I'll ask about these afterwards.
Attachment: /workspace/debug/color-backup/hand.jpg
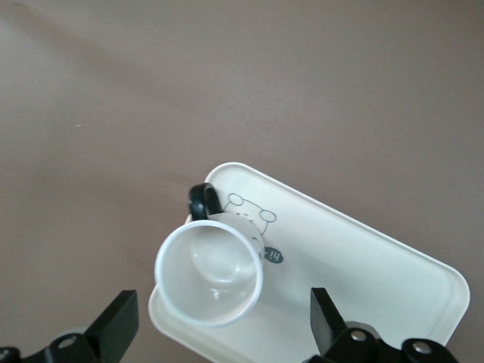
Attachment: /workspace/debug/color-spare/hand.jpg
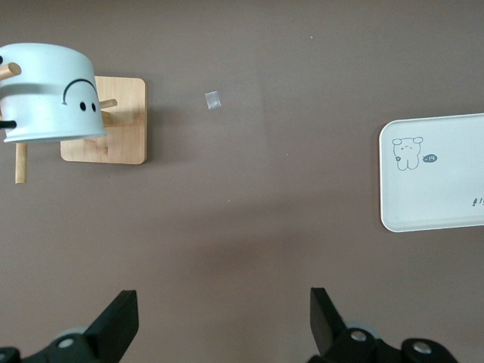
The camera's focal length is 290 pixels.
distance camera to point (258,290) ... 60cm
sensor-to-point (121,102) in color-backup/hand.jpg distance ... 35cm
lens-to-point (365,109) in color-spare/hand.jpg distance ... 56cm
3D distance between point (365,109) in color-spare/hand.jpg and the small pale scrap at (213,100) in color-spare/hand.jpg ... 29cm
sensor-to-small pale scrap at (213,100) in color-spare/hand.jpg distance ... 55cm
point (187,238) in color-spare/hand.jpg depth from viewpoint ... 59cm
